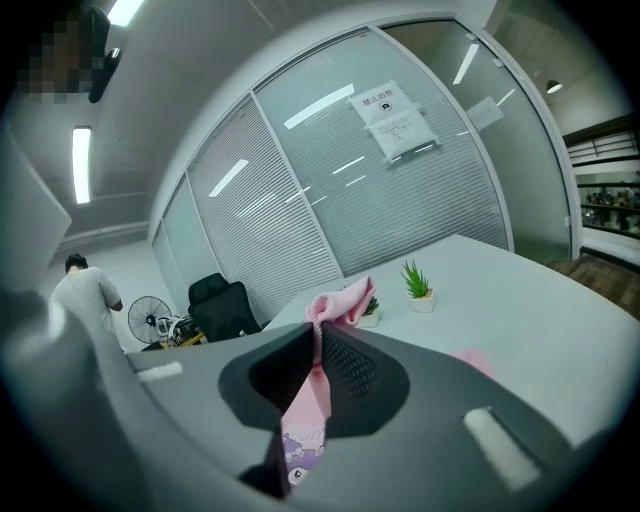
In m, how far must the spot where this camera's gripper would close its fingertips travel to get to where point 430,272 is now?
0.53

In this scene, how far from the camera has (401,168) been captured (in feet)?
2.32

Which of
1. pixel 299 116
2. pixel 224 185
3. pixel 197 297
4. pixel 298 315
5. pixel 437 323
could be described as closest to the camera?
pixel 437 323

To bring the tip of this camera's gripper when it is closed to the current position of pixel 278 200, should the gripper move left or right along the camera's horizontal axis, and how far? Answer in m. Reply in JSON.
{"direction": "left", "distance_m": 0.273}

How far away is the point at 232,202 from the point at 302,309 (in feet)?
3.32

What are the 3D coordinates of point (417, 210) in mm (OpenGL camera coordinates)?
(533, 220, -730)

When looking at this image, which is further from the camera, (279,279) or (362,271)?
(279,279)

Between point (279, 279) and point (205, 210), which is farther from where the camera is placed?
point (205, 210)

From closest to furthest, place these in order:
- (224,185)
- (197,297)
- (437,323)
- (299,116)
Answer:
(437,323)
(299,116)
(197,297)
(224,185)

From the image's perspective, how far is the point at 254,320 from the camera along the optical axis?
1.14 meters

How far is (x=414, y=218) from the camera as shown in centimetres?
74.3

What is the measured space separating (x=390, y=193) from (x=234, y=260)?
1311 millimetres

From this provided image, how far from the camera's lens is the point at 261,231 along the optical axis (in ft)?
3.51

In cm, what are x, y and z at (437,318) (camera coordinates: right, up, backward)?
(26.4, -15.3, -27.3)

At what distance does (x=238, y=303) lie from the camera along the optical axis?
112.3 cm

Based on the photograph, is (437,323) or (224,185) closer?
(437,323)

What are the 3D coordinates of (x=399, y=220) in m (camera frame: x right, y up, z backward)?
(0.440, 0.168, -0.773)

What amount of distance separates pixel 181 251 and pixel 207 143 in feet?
4.54

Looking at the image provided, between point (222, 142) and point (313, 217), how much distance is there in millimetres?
1116

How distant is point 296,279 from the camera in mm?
1065

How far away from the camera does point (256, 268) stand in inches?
46.11

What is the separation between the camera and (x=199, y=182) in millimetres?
1210

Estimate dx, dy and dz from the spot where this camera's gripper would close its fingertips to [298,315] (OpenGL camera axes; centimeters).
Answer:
(-9.1, -24.2, -54.7)

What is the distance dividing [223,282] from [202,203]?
839 millimetres

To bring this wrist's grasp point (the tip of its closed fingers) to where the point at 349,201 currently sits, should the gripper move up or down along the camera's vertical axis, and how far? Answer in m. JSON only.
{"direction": "up", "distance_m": 0.337}

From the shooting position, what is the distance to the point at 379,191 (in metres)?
0.77

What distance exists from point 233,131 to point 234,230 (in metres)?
0.85
